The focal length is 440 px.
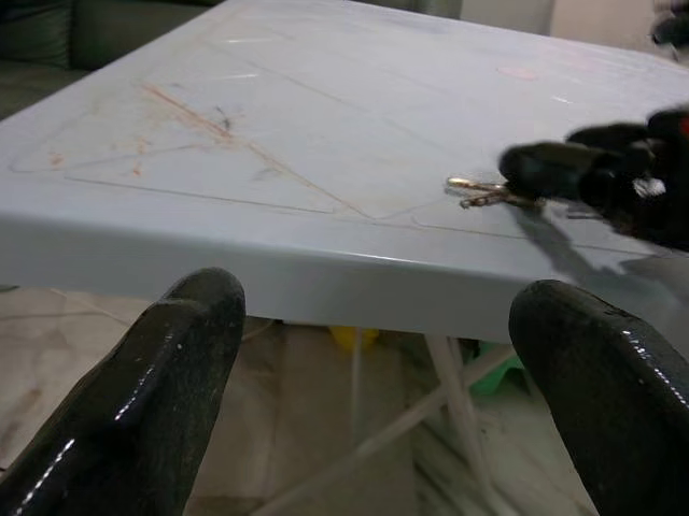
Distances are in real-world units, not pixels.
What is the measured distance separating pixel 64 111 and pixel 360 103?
204 mm

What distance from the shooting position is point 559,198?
0.710ft

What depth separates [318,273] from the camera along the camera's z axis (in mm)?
190

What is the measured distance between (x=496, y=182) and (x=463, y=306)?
10.0cm

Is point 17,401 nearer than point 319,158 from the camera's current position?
No

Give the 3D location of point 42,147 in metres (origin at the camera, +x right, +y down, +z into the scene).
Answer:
(-0.158, -0.057, 0.223)

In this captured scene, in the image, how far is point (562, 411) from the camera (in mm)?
82

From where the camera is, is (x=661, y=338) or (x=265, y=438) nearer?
(x=661, y=338)

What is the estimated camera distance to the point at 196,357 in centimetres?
7.2

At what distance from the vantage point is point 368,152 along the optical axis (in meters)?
0.27

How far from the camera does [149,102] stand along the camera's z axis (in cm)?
28.8

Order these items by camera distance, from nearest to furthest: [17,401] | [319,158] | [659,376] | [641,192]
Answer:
[659,376], [641,192], [319,158], [17,401]

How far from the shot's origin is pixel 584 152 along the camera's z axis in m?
0.20

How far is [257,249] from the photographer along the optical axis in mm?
185

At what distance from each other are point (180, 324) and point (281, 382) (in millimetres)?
898

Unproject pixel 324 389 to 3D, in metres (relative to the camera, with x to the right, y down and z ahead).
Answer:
(-0.045, 0.284, 0.919)

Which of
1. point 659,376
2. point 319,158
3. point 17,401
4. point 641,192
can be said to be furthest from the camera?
point 17,401

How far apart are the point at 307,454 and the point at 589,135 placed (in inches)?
30.32

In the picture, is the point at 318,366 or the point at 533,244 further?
the point at 318,366

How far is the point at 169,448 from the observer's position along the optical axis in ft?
0.21

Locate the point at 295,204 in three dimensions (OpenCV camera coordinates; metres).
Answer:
(-0.025, -0.026, 0.212)

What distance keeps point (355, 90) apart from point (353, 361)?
694 millimetres

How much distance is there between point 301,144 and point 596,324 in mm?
222
